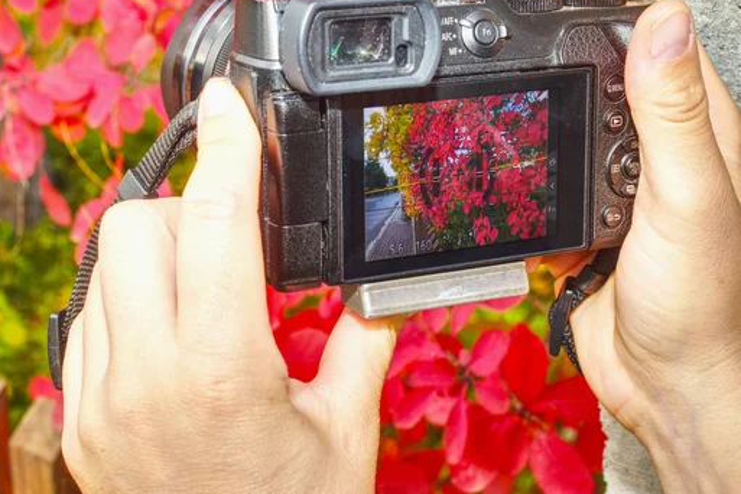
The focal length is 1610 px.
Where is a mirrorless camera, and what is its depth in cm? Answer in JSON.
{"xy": [422, 123], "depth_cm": 46.3}
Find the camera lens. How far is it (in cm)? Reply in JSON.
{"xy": [217, 26], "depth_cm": 51.3}
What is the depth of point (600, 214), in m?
0.496
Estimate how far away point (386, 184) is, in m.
0.463
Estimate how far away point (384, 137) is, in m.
0.460
